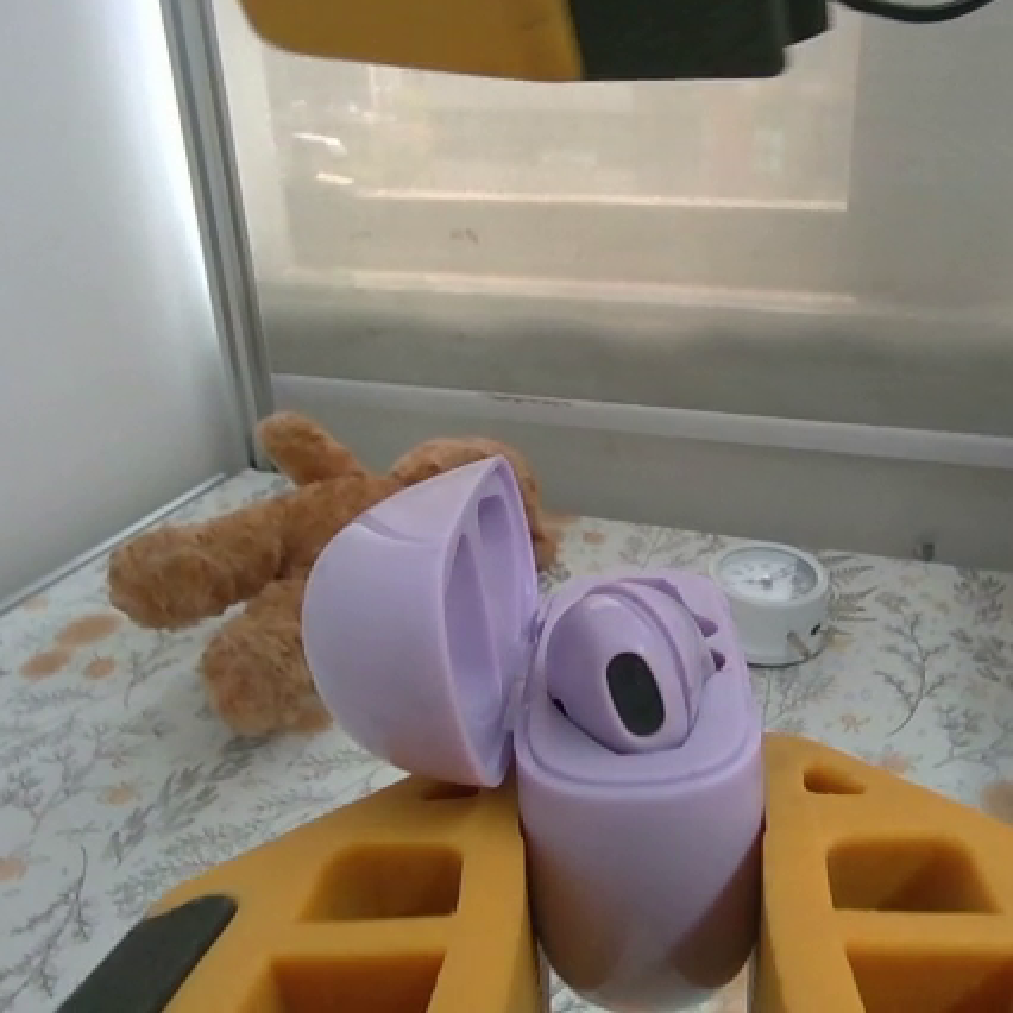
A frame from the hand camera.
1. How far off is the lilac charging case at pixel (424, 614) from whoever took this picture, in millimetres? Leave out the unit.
70
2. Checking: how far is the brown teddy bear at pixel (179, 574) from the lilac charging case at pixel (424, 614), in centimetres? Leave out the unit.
53
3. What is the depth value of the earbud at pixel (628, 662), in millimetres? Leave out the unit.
71
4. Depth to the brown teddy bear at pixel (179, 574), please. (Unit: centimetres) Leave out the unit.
54
